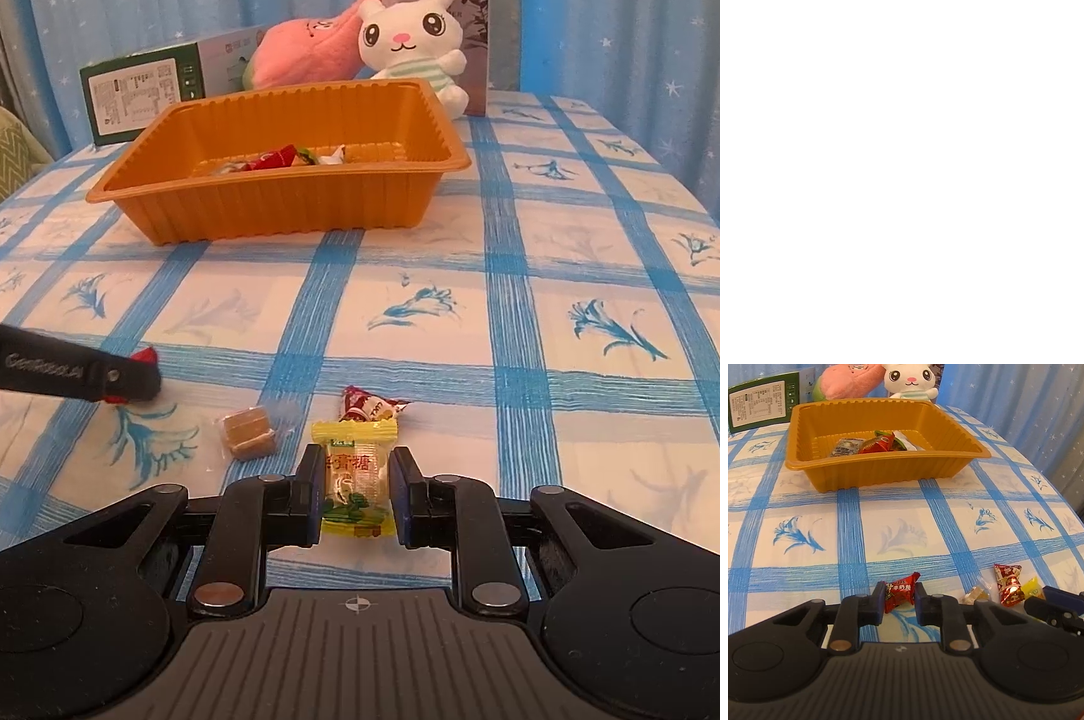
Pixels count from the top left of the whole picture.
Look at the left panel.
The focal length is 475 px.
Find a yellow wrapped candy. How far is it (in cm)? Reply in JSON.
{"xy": [354, 480], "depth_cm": 13.2}
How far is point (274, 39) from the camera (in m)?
0.550
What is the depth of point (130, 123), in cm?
55.8
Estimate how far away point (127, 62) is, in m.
0.499
